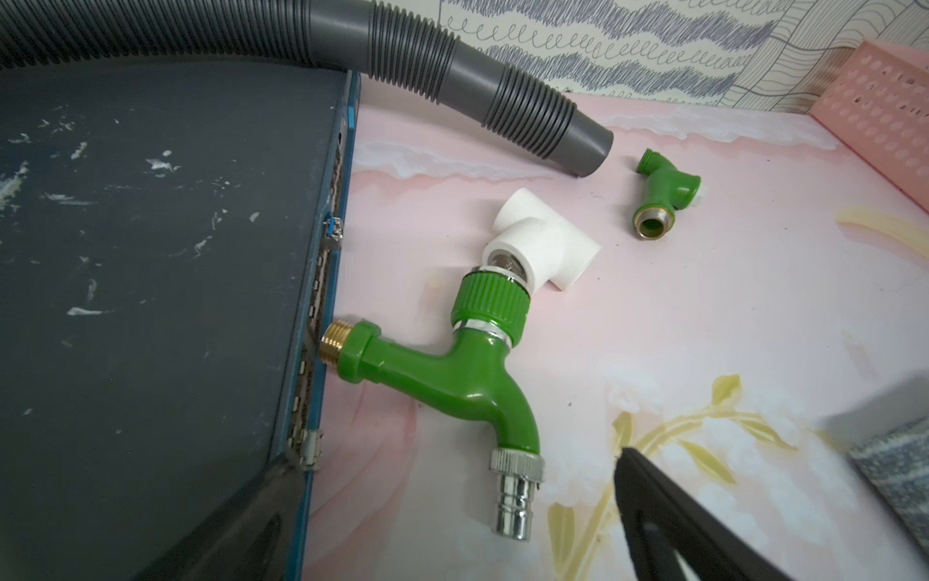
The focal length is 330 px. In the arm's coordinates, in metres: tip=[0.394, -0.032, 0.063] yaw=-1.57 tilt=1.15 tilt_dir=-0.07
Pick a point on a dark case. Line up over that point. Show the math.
Dark case: at (151, 252)
Spot straight below the gripper: (442, 498)
Error right in the picture ≈ -0.132 m
Error up in the picture ≈ 0.078 m
Picture right, in the arm's axes = (cos(yaw), sin(yaw)) = (cos(-1.57), sin(-1.57)) = (0.001, -1.000)
Picture up, in the arm's axes = (-sin(yaw), cos(yaw)) = (1.000, 0.001)
Move = error right × picture right + error up × picture up = -0.132 × (0.001, -1.000) + 0.078 × (1.000, 0.001) = (0.078, 0.132) m
New position = tip + move = (0.394, -0.032) + (0.078, 0.132) = (0.472, 0.100) m
Length of the move = √(0.078² + 0.132²) = 0.153 m
Lined up before moving (within 0.02 m)? 0.153 ≥ 0.02, so no
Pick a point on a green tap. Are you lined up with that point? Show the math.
Green tap: at (453, 371)
Spot straight below the gripper: (442, 498)
Error right in the picture ≈ 0.001 m
Error up in the picture ≈ 0.043 m
Picture right, in the arm's axes = (cos(yaw), sin(yaw)) = (cos(-1.57), sin(-1.57)) = (0.001, -1.000)
Picture up, in the arm's axes = (-sin(yaw), cos(yaw)) = (1.000, 0.001)
Move = error right × picture right + error up × picture up = 0.001 × (0.001, -1.000) + 0.043 × (1.000, 0.001) = (0.043, -0.001) m
New position = tip + move = (0.394, -0.032) + (0.043, -0.001) = (0.437, -0.033) m
Length of the move = √(0.043² + (-0.001)²) = 0.043 m
Lined up (within 0.02 m)? 0.043 ≥ 0.02, so no
